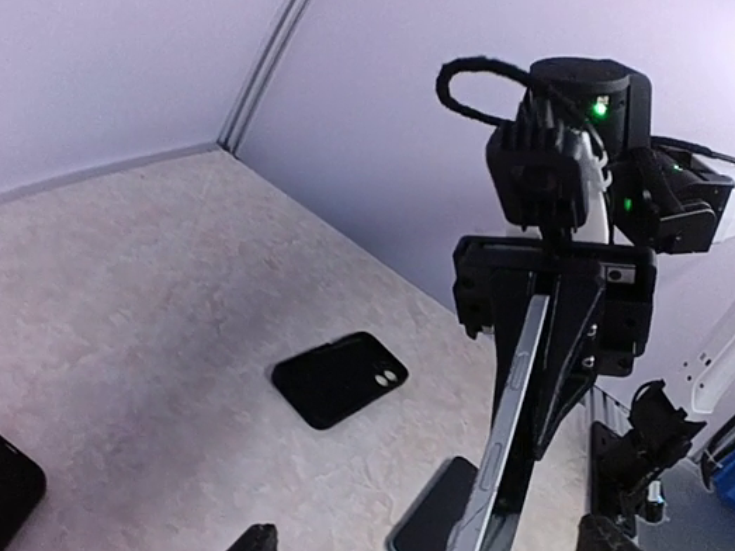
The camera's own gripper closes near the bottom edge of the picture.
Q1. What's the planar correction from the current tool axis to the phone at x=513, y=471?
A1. right 3.1 cm, then down 3.9 cm

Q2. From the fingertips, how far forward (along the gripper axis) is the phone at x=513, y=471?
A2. 6.0 cm

